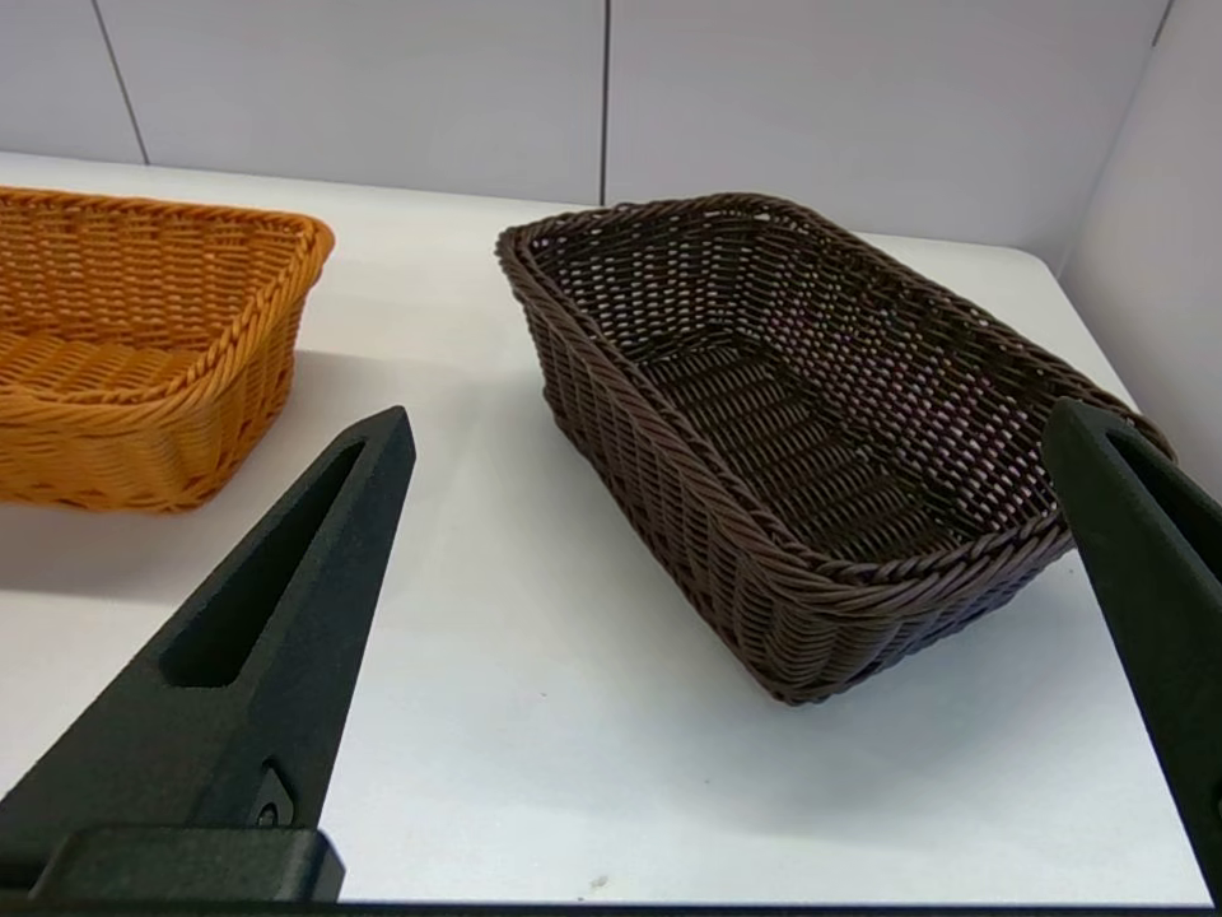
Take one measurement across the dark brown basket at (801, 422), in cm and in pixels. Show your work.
True size ≈ 19.4 cm
Opposite edges: (630, 522), (923, 276)
Size in pixels = √((923 - 630)² + (522 - 276)²) = 383 px
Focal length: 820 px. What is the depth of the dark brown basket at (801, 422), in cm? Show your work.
Depth = focal length · true size / size in pixels = 820 · 19.4 / 383 = 41.5 cm
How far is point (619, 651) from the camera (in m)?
0.339
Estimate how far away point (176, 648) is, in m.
0.079
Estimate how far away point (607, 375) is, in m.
0.333
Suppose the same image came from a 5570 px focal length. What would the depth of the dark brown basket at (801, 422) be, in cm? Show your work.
Depth = focal length · true size / size in pixels = 5570 · 19.4 / 383 = 282.1 cm
